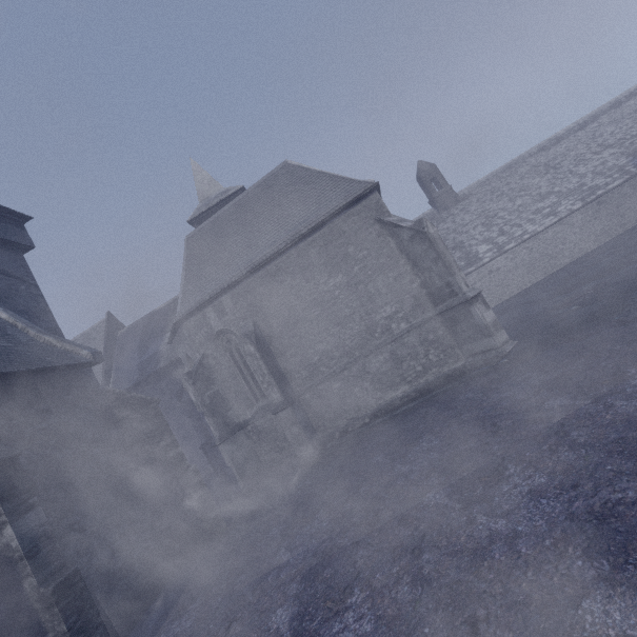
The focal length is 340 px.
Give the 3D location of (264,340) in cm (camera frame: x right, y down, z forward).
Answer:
(-221, 90, 1384)

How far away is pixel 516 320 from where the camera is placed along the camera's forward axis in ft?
51.4

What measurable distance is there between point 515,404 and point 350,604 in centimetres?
564

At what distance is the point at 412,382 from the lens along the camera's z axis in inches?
492

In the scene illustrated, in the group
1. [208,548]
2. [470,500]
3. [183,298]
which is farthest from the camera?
[183,298]

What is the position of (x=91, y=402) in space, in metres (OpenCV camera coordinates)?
(-7.14, 2.64, 10.59)

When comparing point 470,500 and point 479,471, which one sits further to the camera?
point 479,471

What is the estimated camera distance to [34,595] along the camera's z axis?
19.7 feet

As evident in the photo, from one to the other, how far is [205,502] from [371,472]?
19.1ft

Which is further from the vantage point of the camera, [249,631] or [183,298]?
[183,298]

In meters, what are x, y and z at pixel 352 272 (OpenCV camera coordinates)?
(1.29, -1.78, 12.90)

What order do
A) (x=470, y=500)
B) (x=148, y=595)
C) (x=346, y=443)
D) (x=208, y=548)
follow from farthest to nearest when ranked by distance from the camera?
1. (x=346, y=443)
2. (x=208, y=548)
3. (x=148, y=595)
4. (x=470, y=500)

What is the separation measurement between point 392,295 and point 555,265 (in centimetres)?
1650

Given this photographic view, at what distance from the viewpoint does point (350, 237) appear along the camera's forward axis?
506 inches

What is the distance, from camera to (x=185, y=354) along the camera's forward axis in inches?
622

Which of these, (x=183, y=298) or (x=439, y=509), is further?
(x=183, y=298)

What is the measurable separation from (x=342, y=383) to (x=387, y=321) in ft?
9.73

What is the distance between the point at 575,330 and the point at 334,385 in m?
8.15

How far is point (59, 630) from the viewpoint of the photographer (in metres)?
5.94

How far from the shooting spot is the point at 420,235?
37.6 feet

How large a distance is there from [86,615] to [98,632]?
0.40m

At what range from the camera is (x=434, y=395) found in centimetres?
1195

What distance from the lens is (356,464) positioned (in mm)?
10039
